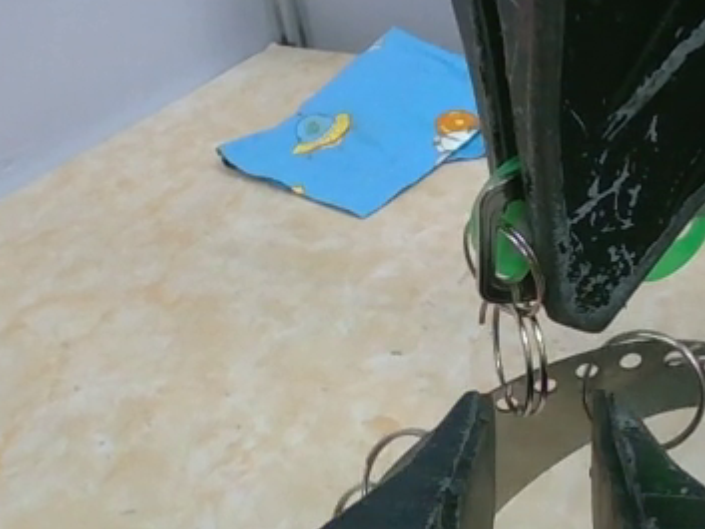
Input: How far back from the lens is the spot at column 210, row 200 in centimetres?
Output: It's about 68.6 centimeters away.
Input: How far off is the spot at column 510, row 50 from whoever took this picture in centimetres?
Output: The spot at column 510, row 50 sits about 10.9 centimeters away.
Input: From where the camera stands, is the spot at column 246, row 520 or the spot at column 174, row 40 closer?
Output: The spot at column 246, row 520, it seems.
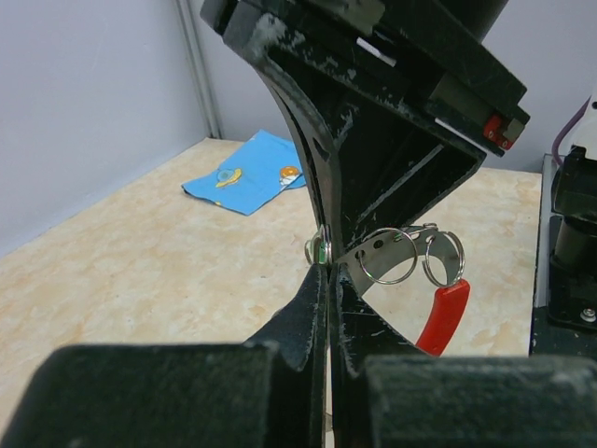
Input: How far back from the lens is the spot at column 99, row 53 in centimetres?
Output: It's about 72.7 centimeters away.
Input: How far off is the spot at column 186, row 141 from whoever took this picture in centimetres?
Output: The spot at column 186, row 141 sits about 94.1 centimeters away.
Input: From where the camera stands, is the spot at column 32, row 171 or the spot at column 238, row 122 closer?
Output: The spot at column 32, row 171, it seems.
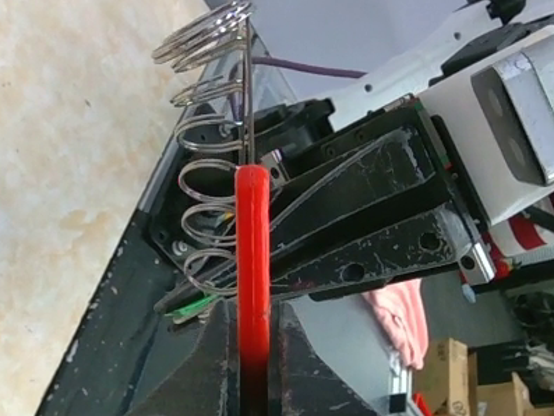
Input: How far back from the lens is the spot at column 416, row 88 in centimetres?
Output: It's about 52.0 centimeters away.
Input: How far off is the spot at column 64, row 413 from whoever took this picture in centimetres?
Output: The spot at column 64, row 413 sits about 38.4 centimeters away.
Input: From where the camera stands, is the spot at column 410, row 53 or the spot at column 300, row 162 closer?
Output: The spot at column 300, row 162, it seems.
